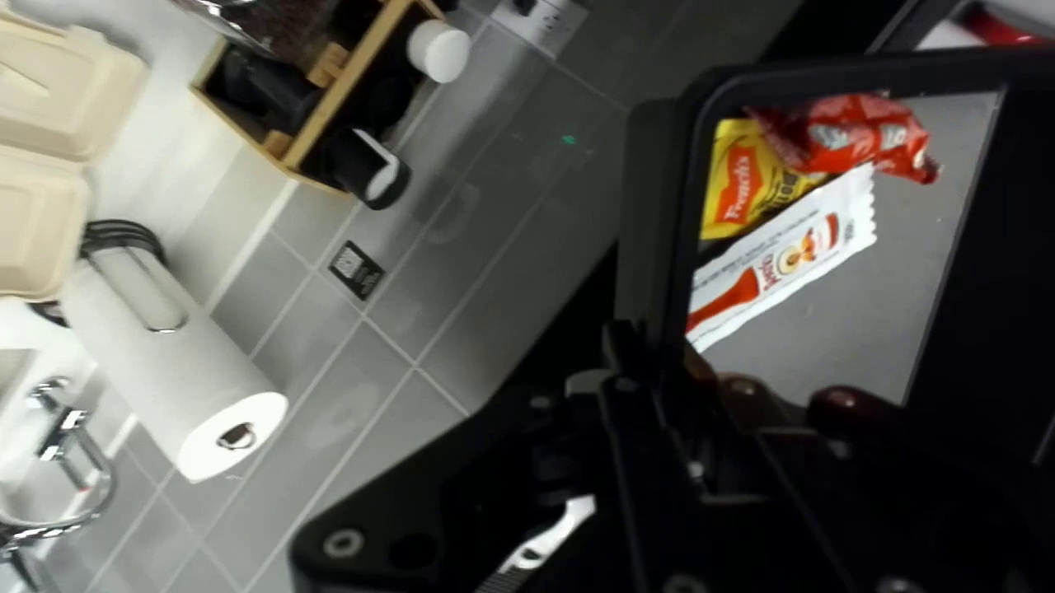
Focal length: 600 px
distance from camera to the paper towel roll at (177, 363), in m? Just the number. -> 0.667
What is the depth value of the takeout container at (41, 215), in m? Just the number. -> 0.658
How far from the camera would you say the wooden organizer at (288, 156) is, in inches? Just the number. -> 26.6
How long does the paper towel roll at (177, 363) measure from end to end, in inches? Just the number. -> 11.8
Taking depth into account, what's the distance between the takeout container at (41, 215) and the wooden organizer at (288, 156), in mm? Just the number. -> 270
